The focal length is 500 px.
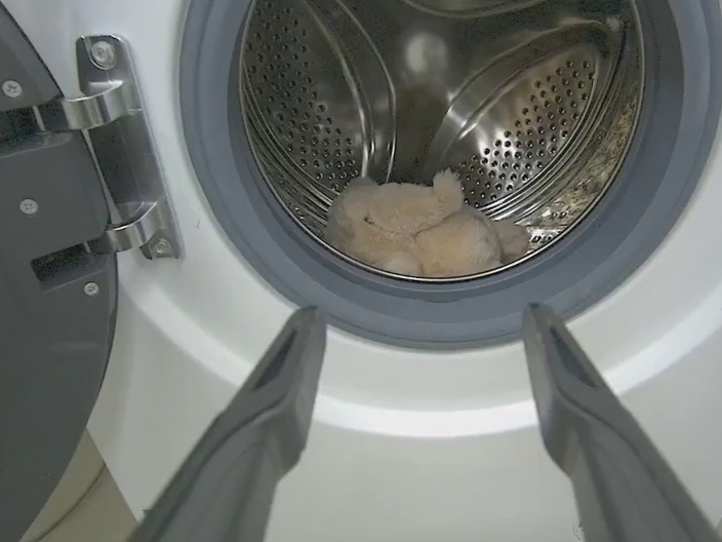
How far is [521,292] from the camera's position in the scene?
15.94 inches

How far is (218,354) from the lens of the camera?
16.02 inches

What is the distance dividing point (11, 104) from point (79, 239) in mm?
75

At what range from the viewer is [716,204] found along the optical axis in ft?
1.057

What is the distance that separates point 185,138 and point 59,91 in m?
0.067

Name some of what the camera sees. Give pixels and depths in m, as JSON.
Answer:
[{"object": "plush toy", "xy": [425, 231], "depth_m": 0.520}]

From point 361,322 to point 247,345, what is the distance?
93mm

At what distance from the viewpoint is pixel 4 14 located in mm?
260

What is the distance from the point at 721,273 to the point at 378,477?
338mm

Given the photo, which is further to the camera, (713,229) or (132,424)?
(132,424)

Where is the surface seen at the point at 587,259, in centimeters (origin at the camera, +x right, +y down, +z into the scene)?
(17.6, -0.9, 37.4)

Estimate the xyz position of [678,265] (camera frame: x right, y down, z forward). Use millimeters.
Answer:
(238, -5, 349)

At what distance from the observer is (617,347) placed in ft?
1.276

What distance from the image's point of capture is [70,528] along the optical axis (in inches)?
25.82

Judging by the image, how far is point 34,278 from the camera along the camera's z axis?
293mm

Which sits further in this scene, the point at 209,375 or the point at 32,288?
the point at 209,375

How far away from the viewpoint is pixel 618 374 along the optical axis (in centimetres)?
39.4
